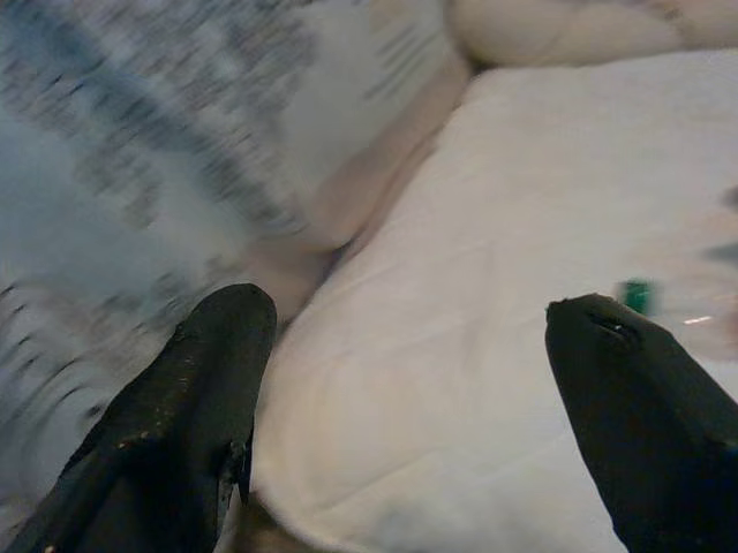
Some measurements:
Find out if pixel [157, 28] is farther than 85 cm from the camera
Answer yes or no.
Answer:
No.
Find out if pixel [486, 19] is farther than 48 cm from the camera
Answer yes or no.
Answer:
Yes.
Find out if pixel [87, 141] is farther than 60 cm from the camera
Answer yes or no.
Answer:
No.
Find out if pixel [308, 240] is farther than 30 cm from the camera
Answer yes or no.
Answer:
Yes.
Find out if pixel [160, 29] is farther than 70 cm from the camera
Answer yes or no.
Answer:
No.
